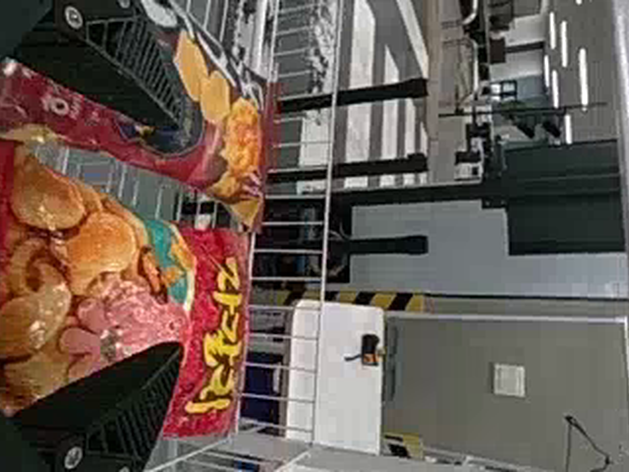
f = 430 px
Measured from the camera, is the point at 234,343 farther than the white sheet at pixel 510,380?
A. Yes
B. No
B.
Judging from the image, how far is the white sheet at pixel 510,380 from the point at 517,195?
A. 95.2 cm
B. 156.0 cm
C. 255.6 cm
A.
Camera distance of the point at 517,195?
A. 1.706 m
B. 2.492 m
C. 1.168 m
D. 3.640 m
C.
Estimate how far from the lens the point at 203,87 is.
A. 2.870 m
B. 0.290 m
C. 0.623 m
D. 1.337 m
B.
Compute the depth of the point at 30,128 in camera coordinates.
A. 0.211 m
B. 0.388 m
A.
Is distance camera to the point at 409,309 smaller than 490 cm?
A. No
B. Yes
B.
